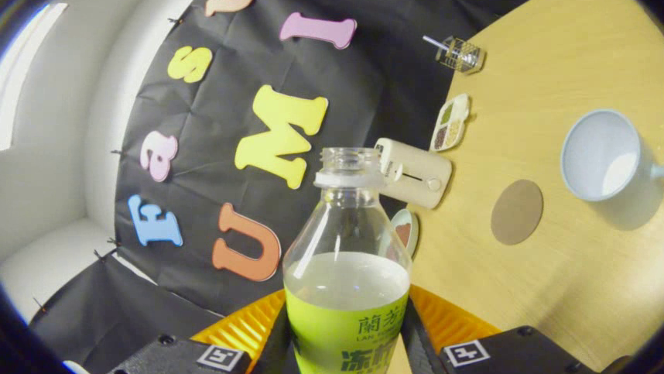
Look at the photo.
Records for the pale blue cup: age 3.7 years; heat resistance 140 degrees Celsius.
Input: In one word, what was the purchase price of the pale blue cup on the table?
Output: Unknown
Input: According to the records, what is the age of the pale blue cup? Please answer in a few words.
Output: 3.7 years
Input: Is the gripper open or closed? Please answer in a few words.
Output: Closed around an object.
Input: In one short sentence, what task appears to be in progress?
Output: A bottle is being picked up or moved near a table.
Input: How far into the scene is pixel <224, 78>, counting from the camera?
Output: 848 mm
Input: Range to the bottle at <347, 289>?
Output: 96 mm
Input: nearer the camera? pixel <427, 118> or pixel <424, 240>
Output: pixel <424, 240>
